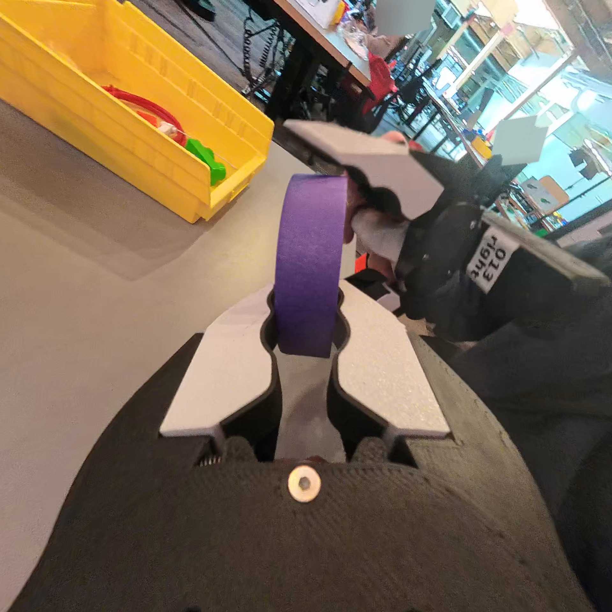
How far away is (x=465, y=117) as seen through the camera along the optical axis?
14.151 feet

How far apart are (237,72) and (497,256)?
3198 millimetres

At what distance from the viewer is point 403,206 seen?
0.499ft

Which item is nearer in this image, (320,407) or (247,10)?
(320,407)

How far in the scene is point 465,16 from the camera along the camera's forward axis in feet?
15.504

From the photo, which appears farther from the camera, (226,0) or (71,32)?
(226,0)

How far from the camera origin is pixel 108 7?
14.33 inches

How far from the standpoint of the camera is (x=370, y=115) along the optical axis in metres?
2.085

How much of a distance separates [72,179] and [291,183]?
0.340 metres

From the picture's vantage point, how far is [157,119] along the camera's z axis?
0.422 metres

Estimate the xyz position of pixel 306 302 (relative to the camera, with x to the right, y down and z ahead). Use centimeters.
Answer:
(0.0, -0.1, 10.2)

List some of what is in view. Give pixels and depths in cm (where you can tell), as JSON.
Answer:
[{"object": "yellow bin", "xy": [116, 139], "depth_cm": 28.9}, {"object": "red ring", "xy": [149, 105]}, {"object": "purple tape roll", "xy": [308, 265], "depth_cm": 9.8}, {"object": "grey table", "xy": [83, 298], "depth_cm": 24.7}]

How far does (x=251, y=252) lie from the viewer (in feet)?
1.296

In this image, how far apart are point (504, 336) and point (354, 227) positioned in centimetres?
25.6

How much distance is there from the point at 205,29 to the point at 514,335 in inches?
145.04

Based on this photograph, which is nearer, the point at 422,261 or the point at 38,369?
the point at 422,261

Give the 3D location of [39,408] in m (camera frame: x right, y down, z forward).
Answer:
(-0.204, 0.078, 0.196)

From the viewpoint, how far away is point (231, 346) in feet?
0.282
